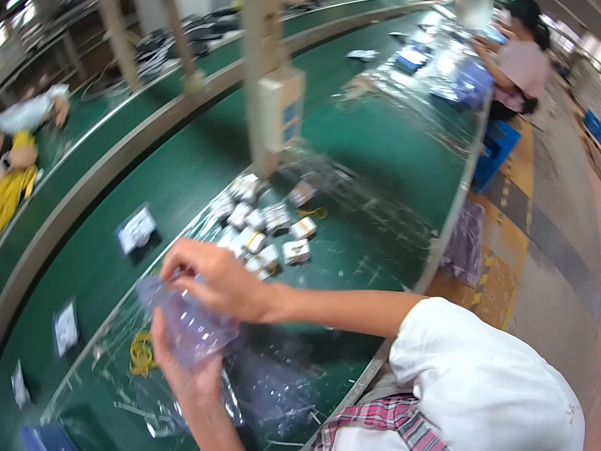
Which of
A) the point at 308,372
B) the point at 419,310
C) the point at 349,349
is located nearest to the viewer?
the point at 419,310

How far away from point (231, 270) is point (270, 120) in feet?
0.713

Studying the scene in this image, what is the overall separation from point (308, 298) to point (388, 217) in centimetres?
27.8

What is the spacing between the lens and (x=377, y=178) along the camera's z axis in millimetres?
531

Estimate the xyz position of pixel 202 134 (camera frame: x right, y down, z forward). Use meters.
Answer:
(-0.231, -0.213, 0.562)

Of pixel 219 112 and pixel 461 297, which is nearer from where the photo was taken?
pixel 219 112

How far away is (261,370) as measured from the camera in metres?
0.358

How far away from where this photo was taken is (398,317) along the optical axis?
313 millimetres

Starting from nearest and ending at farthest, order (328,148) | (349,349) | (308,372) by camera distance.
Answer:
(308,372) < (349,349) < (328,148)

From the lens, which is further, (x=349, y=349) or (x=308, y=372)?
(x=349, y=349)

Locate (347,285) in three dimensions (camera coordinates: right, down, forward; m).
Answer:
(0.081, 0.102, 0.439)

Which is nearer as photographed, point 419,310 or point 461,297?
point 419,310

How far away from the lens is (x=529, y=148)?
5.208 ft

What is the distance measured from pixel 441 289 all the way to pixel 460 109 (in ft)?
2.788

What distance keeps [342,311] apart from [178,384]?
8.13 inches

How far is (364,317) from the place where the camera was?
299 millimetres

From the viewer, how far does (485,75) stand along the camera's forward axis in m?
0.685

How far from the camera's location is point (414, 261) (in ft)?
1.498

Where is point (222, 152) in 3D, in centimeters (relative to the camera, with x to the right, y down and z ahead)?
(-17.8, -16.7, 56.7)

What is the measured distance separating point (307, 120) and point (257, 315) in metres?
0.475

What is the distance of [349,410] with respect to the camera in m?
0.240

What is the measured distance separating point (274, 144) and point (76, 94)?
1028 mm

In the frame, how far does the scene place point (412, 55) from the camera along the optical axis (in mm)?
792
